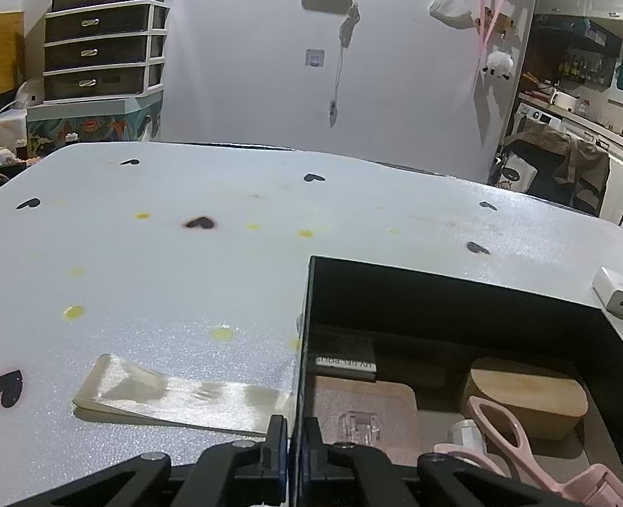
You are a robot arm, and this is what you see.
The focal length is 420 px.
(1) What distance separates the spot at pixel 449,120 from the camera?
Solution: 129.3 centimetres
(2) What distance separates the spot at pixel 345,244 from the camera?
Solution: 39.1 centimetres
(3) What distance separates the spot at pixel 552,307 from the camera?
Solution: 22.8 centimetres
